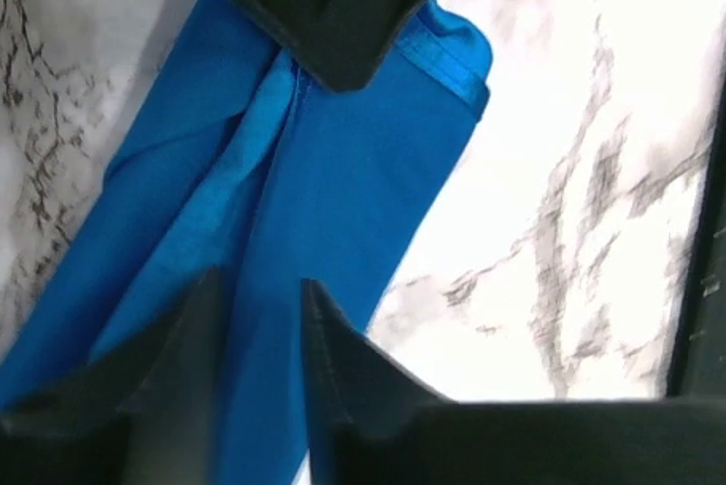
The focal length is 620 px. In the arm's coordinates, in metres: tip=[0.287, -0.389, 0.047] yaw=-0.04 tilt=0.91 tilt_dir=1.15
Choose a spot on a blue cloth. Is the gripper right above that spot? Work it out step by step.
Blue cloth: at (266, 175)
Going straight down, the gripper lands at: (238, 284)
Gap right in the picture ≈ 0.008 m
Gap up in the picture ≈ 0.027 m
Picture right, in the arm's axes = (cos(yaw), sin(yaw)) = (cos(-0.04), sin(-0.04)) = (0.999, -0.040)
Picture up, in the arm's axes = (-sin(yaw), cos(yaw)) = (0.040, 0.999)
Move = gap right × picture right + gap up × picture up = 0.008 × (0.999, -0.040) + 0.027 × (0.040, 0.999) = (0.009, 0.027) m
Goal = tip + move = (0.287, -0.389) + (0.009, 0.027) = (0.296, -0.362) m
Distance to move = √(0.009² + 0.027²) = 0.028 m
Lined up (within 0.02 m)? 0.028 ≥ 0.02, so no
